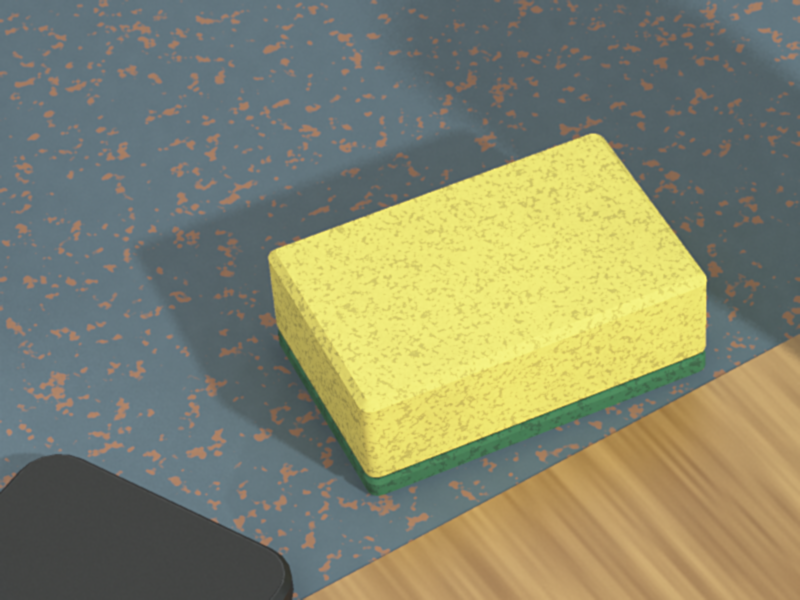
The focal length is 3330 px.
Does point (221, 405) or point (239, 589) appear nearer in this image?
point (239, 589)

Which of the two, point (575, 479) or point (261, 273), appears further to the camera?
point (261, 273)

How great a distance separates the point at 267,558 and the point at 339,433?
0.145 ft

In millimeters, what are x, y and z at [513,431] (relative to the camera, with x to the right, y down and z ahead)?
(28, 32, 810)

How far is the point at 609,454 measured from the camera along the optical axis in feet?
2.657

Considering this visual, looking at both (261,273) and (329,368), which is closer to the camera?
(329,368)

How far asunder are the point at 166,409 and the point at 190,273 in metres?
0.047

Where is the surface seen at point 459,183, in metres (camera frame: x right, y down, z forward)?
(0.015, -0.029, 0.830)

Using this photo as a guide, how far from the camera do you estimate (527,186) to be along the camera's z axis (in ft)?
2.715

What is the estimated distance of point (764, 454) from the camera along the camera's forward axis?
80.7cm

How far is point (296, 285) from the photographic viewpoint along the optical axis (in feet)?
2.654

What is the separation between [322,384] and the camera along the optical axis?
811mm

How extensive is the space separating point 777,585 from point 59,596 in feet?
0.551

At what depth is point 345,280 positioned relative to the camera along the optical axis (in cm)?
80.9

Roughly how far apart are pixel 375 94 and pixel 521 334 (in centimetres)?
13.1

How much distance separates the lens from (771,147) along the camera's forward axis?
0.880 meters

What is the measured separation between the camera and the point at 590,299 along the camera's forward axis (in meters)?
0.800
